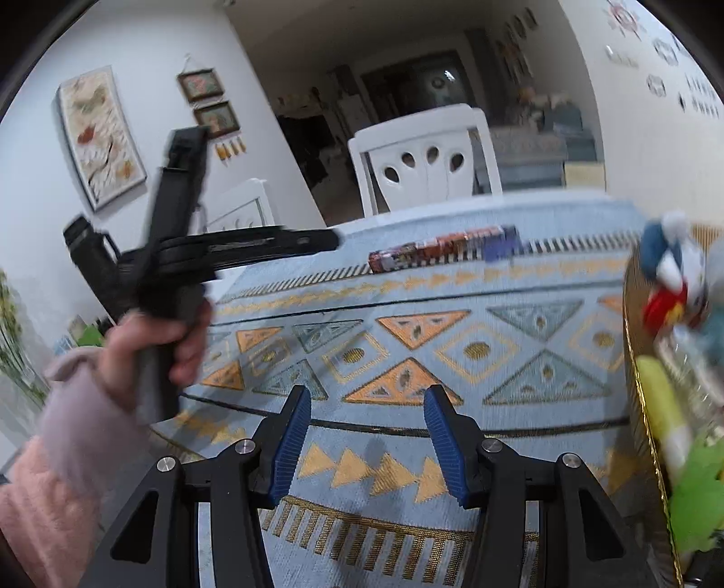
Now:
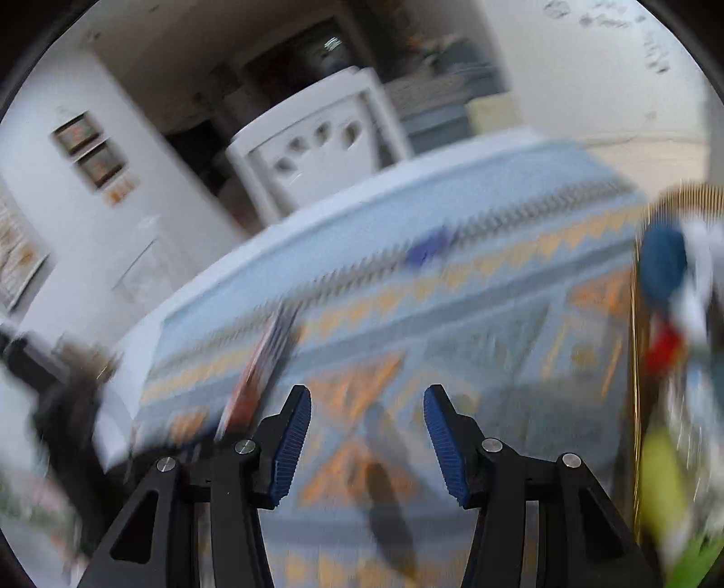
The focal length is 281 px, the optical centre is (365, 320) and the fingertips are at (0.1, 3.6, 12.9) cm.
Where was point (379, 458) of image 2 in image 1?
[430, 377]
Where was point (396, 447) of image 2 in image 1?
[446, 371]
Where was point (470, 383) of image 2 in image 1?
[513, 340]
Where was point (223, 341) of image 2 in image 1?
[309, 284]
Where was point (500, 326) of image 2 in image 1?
[543, 308]
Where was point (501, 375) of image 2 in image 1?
[537, 337]
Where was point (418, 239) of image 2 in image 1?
[493, 244]
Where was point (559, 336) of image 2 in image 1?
[587, 322]
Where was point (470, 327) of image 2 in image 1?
[521, 304]
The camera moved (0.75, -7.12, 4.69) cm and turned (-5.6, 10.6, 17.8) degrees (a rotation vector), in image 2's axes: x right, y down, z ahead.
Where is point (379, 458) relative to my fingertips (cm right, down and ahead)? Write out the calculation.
In image 1: (430, 377)
Lens distortion: too large to triangulate
Estimated depth ≈ 15.1 cm
Right of the camera ≈ 0.8 cm
Down from the camera ≈ 8.1 cm
Offset = (right, down, depth) − fingertips = (0.8, 8.1, 15.1) − (0.1, 3.6, 12.9) = (0.7, 4.5, 2.2) cm
Between the fingers? no
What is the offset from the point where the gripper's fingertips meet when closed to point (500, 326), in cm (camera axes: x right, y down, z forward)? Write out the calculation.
In image 1: (543, 308)
Lens distortion: too large to triangulate
Estimated depth ≈ 16.4 cm
Right of the camera ≈ 8.7 cm
Down from the camera ≈ 0.3 cm
Offset = (right, down, depth) − fingertips = (8.7, 0.3, 16.4) − (0.1, 3.6, 12.9) = (8.6, -3.3, 3.5) cm
Between the fingers? no
